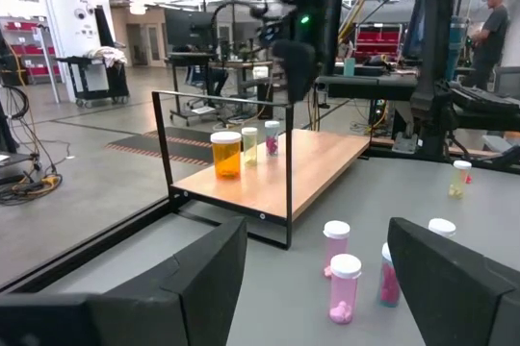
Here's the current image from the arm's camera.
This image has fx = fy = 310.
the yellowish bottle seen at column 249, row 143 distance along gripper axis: 41.9 cm
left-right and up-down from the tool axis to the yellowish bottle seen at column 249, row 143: 8.1 cm left / 7.3 cm down
